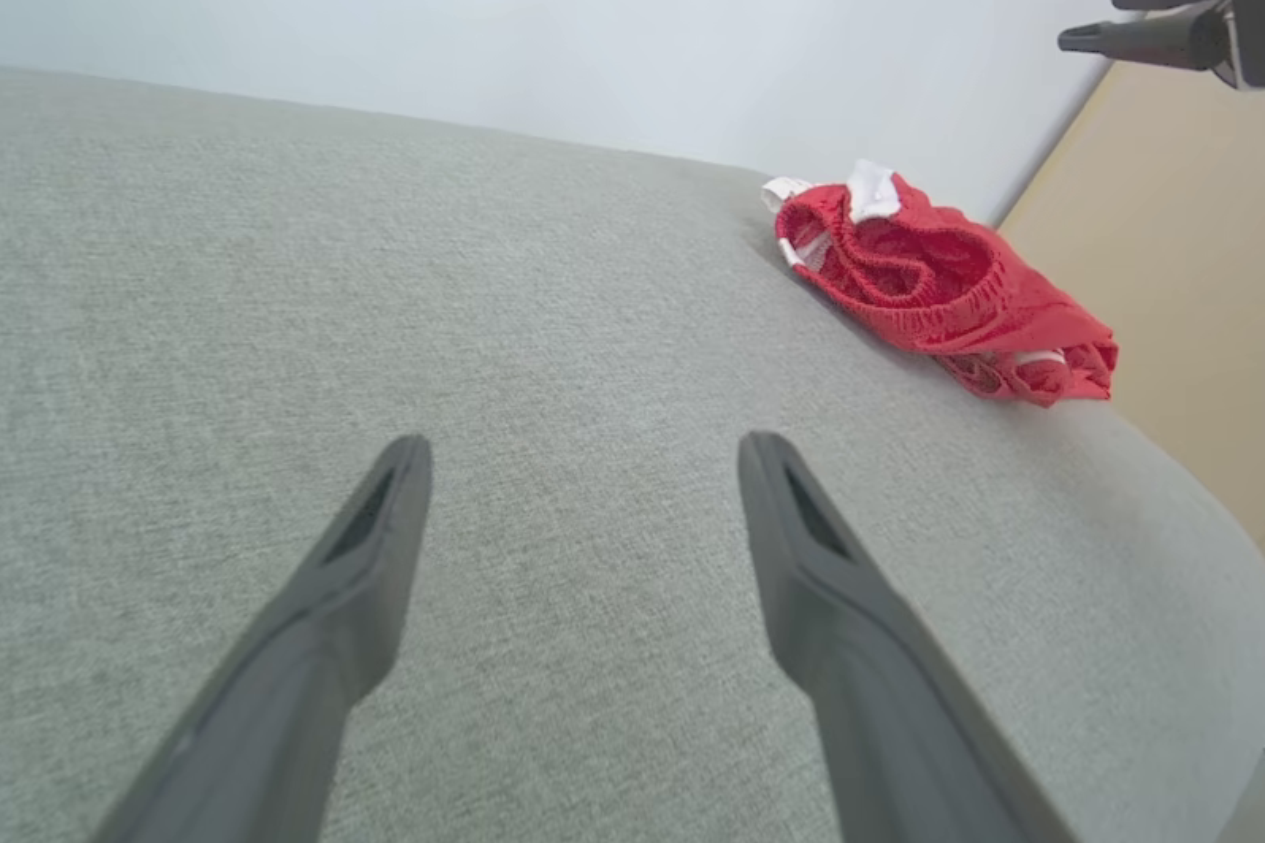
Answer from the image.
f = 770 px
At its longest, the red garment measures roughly 19.5 cm.
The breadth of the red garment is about 6.3 cm.
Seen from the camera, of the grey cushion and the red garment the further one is the red garment.
